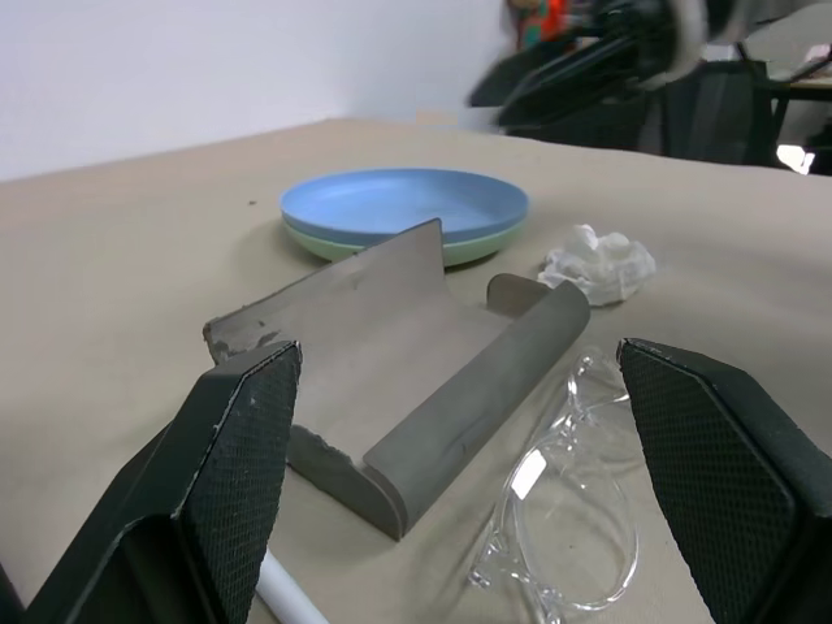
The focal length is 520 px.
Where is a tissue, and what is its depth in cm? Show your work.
Pixel: (611, 265)
Edges: (558, 248), (641, 285)
Size in the image = √((641 - 558)² + (285 - 248)²) = 91 px
Real size ≈ 5.7 cm
Depth = focal length × real size / size in the image = 520 × 5.7 / 91 = 32.6 cm
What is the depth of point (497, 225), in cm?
34.6
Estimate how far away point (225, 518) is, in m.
0.066
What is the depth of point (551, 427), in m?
0.210
